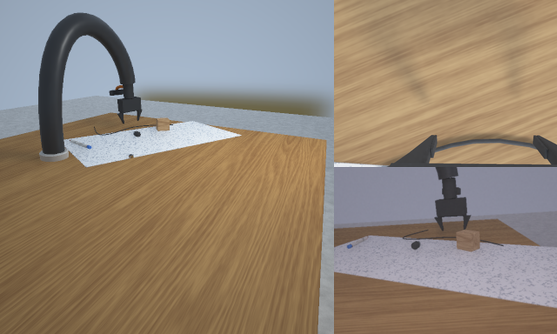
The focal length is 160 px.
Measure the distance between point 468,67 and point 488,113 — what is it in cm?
4.8

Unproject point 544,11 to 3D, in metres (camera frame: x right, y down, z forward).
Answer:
(0.083, -0.060, 0.131)

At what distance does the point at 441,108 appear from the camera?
0.497ft

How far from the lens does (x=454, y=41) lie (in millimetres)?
139

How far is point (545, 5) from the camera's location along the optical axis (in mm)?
130

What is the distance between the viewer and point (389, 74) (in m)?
0.15

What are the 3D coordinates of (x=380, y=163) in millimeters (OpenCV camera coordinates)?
(-65, 80, 166)

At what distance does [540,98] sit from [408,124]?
0.415 feet

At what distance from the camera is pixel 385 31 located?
0.14 m

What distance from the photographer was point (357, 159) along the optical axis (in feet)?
0.55

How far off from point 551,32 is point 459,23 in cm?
7.9

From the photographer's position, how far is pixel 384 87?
15.0 centimetres

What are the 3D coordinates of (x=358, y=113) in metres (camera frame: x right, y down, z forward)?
(-0.081, 0.028, 0.156)

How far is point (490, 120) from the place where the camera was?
0.498 feet

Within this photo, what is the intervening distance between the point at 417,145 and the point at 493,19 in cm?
13.6

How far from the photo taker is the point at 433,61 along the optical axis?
0.14 m
